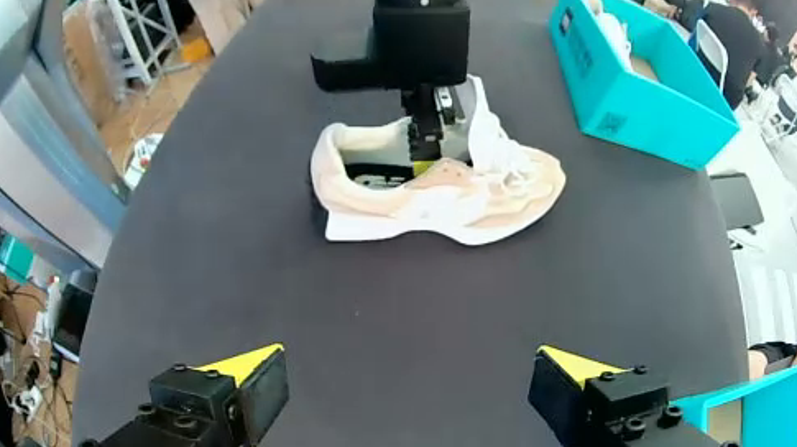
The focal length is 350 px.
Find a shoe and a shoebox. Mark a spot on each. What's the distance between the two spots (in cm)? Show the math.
Shoe: pixel (483, 201), depth ≈ 34.2 cm
Shoebox: pixel (659, 105), depth ≈ 40.3 cm
Gap in the image plane ≈ 34.2 cm
Depth gap = 40.3 - 34.2 = 6.1 cm
Distance = √(gap in the image plane² + depth gap²) = √(34.2² + 6.1²) = 34.7 cm
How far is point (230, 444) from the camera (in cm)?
6.5
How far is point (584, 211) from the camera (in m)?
0.424
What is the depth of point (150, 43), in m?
1.388
